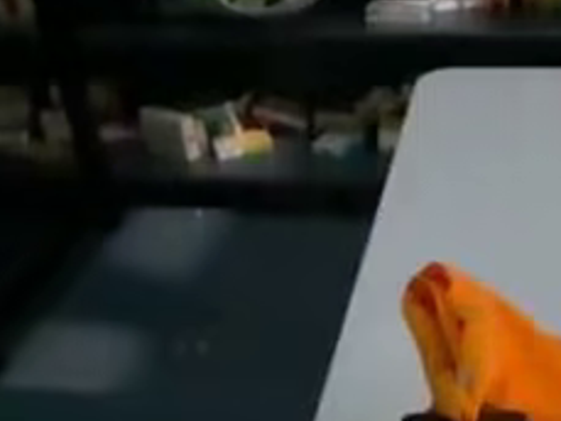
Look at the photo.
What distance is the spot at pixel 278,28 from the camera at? 1.73 meters
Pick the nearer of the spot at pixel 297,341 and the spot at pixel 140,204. the spot at pixel 297,341
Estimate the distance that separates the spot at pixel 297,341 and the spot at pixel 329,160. 0.53 meters
